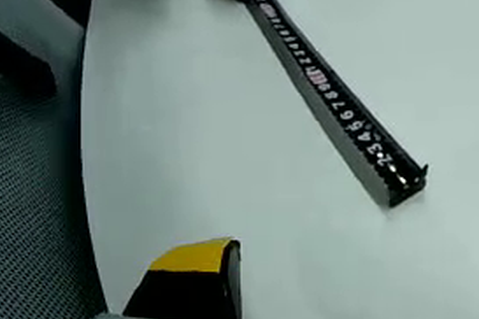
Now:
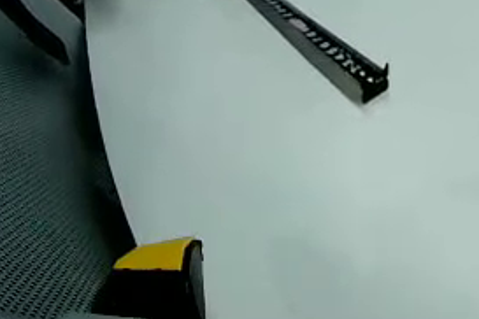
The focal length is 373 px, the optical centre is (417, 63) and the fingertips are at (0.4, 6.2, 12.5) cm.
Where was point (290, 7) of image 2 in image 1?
[309, 43]
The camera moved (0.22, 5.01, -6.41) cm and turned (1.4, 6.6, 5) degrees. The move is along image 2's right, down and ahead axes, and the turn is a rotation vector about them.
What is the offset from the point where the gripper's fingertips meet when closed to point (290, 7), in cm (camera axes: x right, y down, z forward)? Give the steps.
In image 1: (309, 43)
Lens distortion: small
Corrected for the turn = (309, 43) rotated by (-1.4, -6.6, -5) degrees = (260, 63)
Parallax in y = 63 − 7 = 56 px
Pixels from centre = 63 − 63 = 0 px
Depth = (focal length × move down − pixels from centre × move ahead) / parallax = (373 × 5.01 − 0 × (-6.41)) / 56 = (1868.73 − 0) / 56 = 1868.73 / 56 = 33.4 cm
Right of the camera ≈ -12.0 cm
Down from the camera ≈ -5.2 cm
Offset = (right, down, depth) − fingertips = (-12.0, -5.2, 33.4) − (0.4, 6.2, 12.5) = (-12.4, -11.4, 20.9) cm
Is that point where the fingertips would close? no
